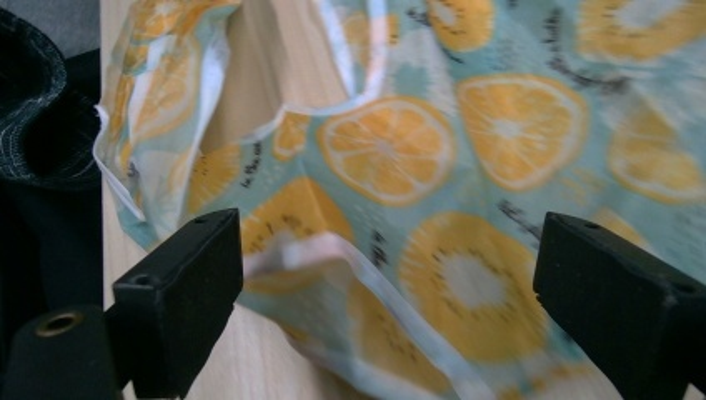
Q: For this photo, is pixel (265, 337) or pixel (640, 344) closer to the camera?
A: pixel (640, 344)
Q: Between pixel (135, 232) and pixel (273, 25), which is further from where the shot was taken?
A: pixel (273, 25)
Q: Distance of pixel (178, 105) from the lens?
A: 16 cm
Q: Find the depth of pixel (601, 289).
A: 7 cm
